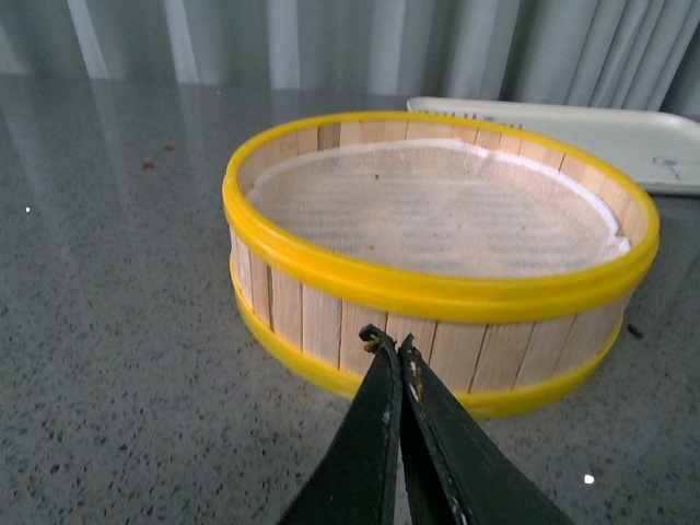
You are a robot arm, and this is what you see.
**Question:** How far does pixel (639,124) sit from pixel (207,54)? [metres] Digits only.
**Answer:** 0.645

**Question:** I'd like the distance from the camera to pixel (207,54). [metres] Digits only.
**Answer:** 0.662

**Question:** Give the 3D distance separating pixel (588,470) and pixel (342,488). [metres] Digits only.
**Answer:** 0.148

**Question:** Looking at this photo, what's the depth of pixel (639,124)? [metres] Digits only.
**Answer:** 0.619

**Question:** Is pixel (125,493) or is pixel (342,488) the farther one from the camera?
**Answer:** pixel (125,493)

**Question:** Pick the nearer of pixel (588,470) and pixel (152,282).
**Answer:** pixel (588,470)

**Question:** What depth does the camera see pixel (189,266) at? [metres] Digits only.
**Answer:** 0.263

**Question:** How long would a straight line from pixel (152,282) to pixel (125,493) be? [metres] Digits only.
**Answer:** 0.126

